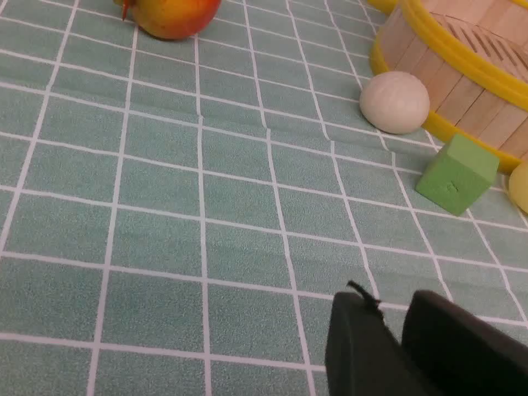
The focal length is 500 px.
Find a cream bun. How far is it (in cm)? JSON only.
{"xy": [394, 102], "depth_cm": 37.2}
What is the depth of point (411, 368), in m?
0.088
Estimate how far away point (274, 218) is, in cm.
28.6
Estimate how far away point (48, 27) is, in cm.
35.2
